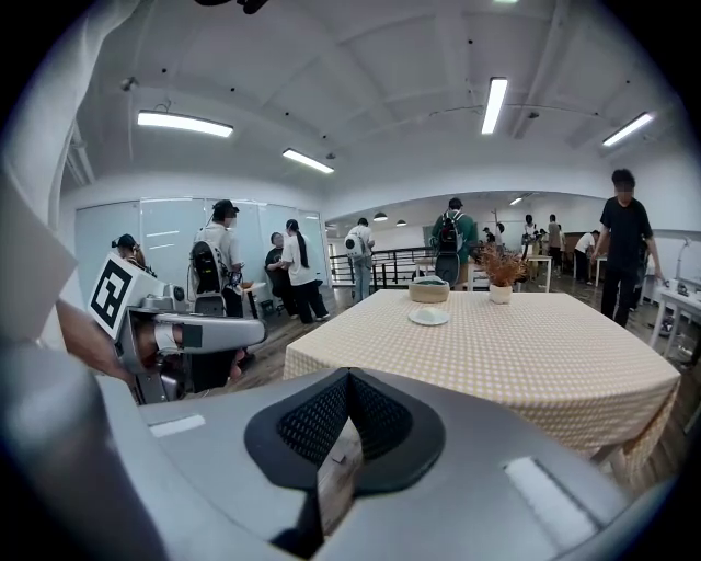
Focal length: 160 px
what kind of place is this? large white indoor room with people
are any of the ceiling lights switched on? Yes, several ceiling lights are on.
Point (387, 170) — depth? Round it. 3.5 m
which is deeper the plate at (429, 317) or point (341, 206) point (341, 206)
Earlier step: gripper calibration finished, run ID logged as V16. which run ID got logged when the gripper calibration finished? The logged run ID was V16.
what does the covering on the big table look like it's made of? fabric, like a tablecloth
